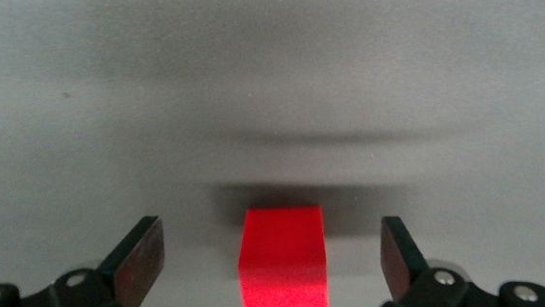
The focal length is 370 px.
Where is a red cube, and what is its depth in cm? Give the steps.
Location: (284, 267)
Opposite edges: (238, 270), (327, 265)
Apparent span = sqrt((327 - 238)^2 + (270 - 265)^2) = 89 px
Real span: about 3.2 cm
Depth = focal length * real span / apparent span = 370 * 3.2 / 89 = 13.3 cm
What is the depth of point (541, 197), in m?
0.165
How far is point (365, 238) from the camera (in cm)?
17.2
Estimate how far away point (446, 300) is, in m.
0.094
